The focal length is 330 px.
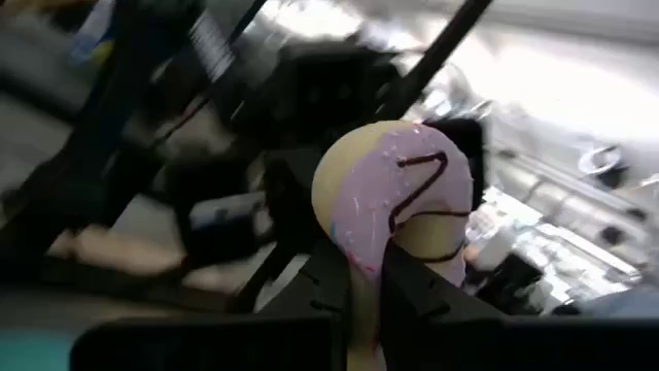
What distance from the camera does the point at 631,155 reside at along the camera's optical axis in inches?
123.00

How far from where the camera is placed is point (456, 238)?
0.108 m

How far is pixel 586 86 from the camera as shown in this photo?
3.047 metres

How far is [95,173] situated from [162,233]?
1.069ft

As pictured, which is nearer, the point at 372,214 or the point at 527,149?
the point at 372,214

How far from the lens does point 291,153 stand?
0.546ft

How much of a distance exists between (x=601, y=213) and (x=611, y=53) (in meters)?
1.630

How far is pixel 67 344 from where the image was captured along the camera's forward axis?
39.5cm

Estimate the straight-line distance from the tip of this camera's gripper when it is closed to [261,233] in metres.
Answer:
0.097

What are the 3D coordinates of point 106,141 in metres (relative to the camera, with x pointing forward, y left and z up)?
(0.415, 0.284, 0.059)

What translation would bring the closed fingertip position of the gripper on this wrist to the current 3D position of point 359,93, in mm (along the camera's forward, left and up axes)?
(92, -6, 77)

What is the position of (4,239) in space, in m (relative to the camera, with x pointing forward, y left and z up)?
(0.399, 0.397, -0.061)

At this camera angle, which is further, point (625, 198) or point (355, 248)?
point (625, 198)

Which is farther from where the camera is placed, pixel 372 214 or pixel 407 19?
pixel 407 19

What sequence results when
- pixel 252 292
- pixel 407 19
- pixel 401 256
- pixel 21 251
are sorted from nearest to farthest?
pixel 401 256
pixel 21 251
pixel 252 292
pixel 407 19

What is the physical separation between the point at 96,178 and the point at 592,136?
4.078 m

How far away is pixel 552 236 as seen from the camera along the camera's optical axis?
3.609 m

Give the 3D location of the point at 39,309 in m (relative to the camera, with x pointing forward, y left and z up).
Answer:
(0.410, 0.364, -0.150)

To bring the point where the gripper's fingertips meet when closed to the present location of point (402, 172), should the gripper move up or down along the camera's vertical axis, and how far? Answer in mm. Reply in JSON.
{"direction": "up", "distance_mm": 24}

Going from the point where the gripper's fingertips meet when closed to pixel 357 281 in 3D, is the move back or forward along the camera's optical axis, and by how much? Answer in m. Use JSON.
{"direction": "back", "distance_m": 0.021}

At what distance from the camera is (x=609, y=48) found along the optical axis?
278.7 centimetres

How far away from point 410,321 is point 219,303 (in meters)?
0.643

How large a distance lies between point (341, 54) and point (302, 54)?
2.2 cm

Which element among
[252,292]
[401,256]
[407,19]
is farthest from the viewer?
[407,19]

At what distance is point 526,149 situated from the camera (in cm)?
367.6

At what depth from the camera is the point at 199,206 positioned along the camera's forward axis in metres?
0.181

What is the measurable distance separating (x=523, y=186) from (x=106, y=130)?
414.6 centimetres
